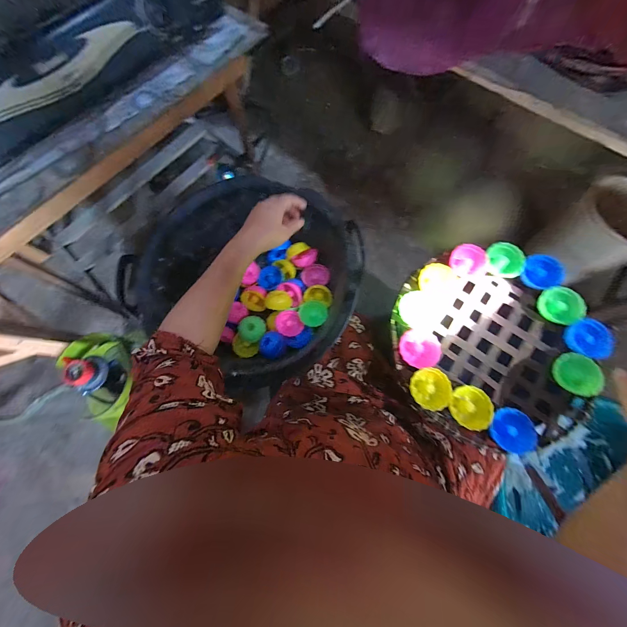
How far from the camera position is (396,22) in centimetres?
62.8

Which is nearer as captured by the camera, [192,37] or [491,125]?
[192,37]

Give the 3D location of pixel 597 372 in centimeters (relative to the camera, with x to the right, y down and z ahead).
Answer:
(43.2, 8.9, 40.1)

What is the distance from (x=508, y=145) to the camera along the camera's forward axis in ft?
2.730

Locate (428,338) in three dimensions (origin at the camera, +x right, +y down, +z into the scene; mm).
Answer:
(189, 41, 436)

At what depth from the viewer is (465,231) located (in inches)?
38.87

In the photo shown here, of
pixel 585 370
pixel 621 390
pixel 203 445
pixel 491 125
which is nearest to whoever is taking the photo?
pixel 203 445

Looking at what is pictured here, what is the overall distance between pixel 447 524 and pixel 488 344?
13.14 inches

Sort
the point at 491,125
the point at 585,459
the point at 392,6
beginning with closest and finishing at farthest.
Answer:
the point at 392,6, the point at 585,459, the point at 491,125

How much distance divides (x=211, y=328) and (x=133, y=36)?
585mm

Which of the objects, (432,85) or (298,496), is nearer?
(298,496)

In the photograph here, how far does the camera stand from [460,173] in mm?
931

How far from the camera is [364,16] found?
62.8cm

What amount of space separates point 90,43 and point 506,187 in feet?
3.616

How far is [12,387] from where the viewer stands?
0.854 meters

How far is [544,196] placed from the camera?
0.787 meters

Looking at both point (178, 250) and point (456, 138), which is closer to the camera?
point (178, 250)

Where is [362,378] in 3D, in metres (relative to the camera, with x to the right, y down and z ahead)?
(0.106, 0.141, 0.574)

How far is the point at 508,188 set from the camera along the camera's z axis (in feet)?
2.836

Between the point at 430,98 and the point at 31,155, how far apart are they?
1057mm

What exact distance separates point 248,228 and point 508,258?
1.469 feet

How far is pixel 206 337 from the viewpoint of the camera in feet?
1.160

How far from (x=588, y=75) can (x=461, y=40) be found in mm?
288
